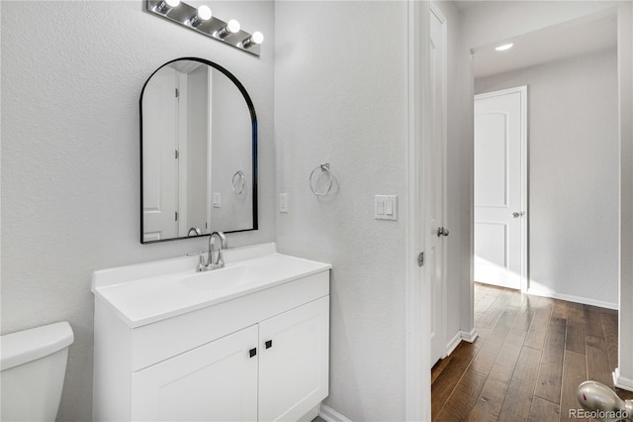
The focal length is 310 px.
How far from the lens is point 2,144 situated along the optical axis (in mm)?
1057

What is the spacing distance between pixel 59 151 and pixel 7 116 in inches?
6.7

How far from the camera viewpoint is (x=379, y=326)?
1.43 metres

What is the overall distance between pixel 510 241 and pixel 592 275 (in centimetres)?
75

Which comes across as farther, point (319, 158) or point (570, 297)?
point (570, 297)

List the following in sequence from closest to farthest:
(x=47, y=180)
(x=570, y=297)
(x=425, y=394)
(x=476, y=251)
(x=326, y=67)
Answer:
(x=47, y=180), (x=425, y=394), (x=326, y=67), (x=570, y=297), (x=476, y=251)

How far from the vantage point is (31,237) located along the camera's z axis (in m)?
1.11

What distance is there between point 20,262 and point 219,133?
98cm

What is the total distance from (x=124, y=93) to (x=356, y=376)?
5.39 feet

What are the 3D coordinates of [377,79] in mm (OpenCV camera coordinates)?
(274, -591, 1410)

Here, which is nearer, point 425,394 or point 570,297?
point 425,394

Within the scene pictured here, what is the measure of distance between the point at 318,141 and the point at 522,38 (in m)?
1.74

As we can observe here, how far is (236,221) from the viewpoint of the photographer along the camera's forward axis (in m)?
1.73

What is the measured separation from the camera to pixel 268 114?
186 cm

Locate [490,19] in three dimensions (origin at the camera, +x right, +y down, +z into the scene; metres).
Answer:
(1.26, -1.39, 2.27)

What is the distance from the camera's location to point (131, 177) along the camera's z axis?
1.34 meters

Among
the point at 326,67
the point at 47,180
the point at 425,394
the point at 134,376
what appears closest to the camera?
the point at 134,376

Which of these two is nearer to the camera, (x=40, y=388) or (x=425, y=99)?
(x=40, y=388)

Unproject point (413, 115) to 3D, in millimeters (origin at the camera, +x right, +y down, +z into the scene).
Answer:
(404, -396, 1297)

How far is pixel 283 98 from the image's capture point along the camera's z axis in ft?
5.99

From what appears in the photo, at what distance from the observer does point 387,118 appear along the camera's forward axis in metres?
1.38

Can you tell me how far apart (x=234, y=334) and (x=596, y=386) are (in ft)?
3.38

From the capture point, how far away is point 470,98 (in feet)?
7.97
